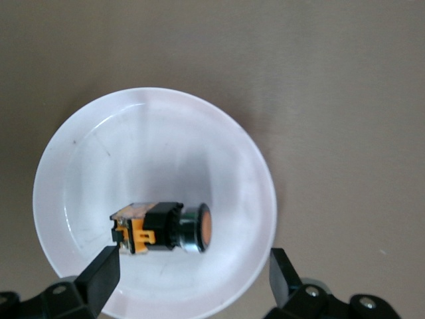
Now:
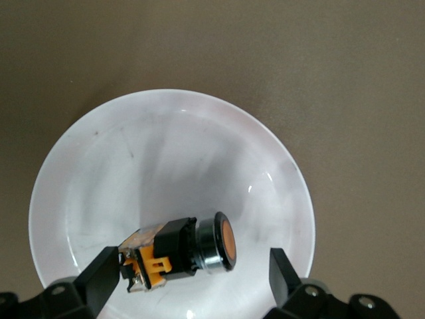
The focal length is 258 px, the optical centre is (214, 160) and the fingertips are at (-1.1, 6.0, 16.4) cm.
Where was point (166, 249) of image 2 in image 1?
[154, 225]
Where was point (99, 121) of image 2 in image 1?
[74, 130]
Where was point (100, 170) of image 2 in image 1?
[85, 173]
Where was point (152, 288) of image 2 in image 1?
[135, 254]
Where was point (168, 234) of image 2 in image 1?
[158, 213]
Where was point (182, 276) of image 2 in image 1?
[162, 248]
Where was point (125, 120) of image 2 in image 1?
[96, 125]
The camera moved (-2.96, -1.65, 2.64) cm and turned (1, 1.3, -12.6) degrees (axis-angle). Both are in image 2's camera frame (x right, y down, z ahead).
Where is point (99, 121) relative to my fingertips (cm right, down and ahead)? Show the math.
Same point in image 1: (74, 130)
Lens distortion: small
Without the rotation = (74, 130) rotated by (-1, -1.3, 12.6) degrees = (76, 103)
Shift in x = 76 - 99 = -23 px
Pixels from centre = 76 - 214 = -138 px
Depth = (focal length * move right - pixels from centre * move ahead) / shift = (258 * (-2.96) - (-138) * 2.64) / (-23) = (-763.68 - (-364.32)) / (-23) = -399.36 / (-23) = 17.4 cm
Right of the camera = (x - centre x) * depth / focal length = (99 - 214) * 17.4 / 258 = -7.8 cm
Down from the camera = (y - centre y) * depth / focal length = (121 - 160) * 17.4 / 258 = -2.6 cm
Offset = (right, down, depth) - fingertips = (-7.8, -2.6, 17.4) - (-1.1, 6.0, 16.4) = (-6.7, -8.6, 1.0) cm
Is that point where the fingertips would close? no
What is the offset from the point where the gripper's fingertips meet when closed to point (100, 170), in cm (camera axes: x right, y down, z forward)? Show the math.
Same point in image 1: (85, 173)
Lens distortion: small
Without the rotation = (85, 173) rotated by (-1, -1.3, 12.6) degrees = (77, 148)
Shift in x = 77 - 100 = -23 px
Pixels from centre = 77 - 214 = -137 px
Depth = (focal length * move right - pixels from centre * move ahead) / shift = (258 * (-2.96) - (-137) * 2.64) / (-23) = (-763.68 - (-361.68)) / (-23) = -402 / (-23) = 17.5 cm
Right of the camera = (x - centre x) * depth / focal length = (100 - 214) * 17.5 / 258 = -7.7 cm
Down from the camera = (y - centre y) * depth / focal length = (170 - 160) * 17.5 / 258 = 0.7 cm
Offset = (right, down, depth) - fingertips = (-7.7, 0.7, 17.5) - (-1.1, 6.0, 16.4) = (-6.6, -5.3, 1.1) cm
Is that point where the fingertips would close? no
